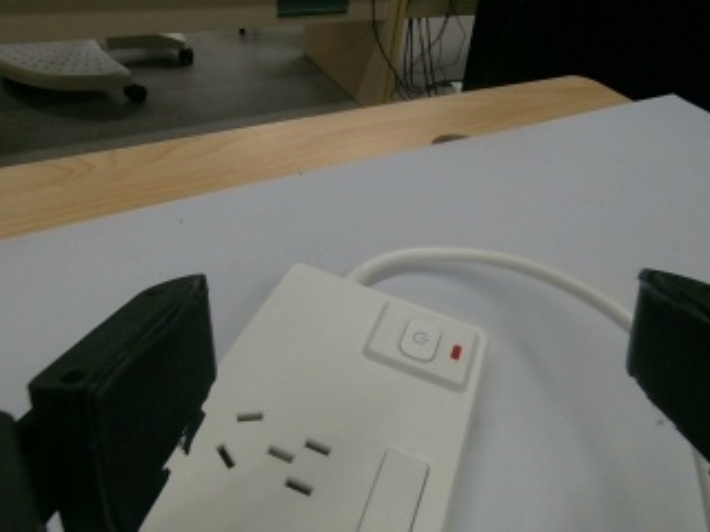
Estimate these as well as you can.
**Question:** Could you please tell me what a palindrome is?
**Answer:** A palindrome is a word or phrase that reads the same forwards and backwards, such as "level".

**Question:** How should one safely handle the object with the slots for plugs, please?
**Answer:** Keep it dry and grip its casing.

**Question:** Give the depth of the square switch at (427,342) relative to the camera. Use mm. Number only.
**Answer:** 174

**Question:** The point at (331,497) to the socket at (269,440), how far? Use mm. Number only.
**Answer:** 25

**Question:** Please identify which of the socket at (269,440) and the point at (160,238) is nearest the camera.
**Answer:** socket at (269,440)

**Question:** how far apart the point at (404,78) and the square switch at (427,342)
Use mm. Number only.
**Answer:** 1622

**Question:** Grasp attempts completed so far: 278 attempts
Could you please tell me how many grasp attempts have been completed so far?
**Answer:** So far, 278 grasp attempts have been completed.

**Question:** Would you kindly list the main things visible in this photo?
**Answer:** I can see a power strip with a cord, a pale tabletop, wooden furniture, dark gripper fingers, some cables and wheeled bases on the floor.

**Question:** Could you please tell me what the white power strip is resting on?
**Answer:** The white power strip is resting on a pale grey surface.

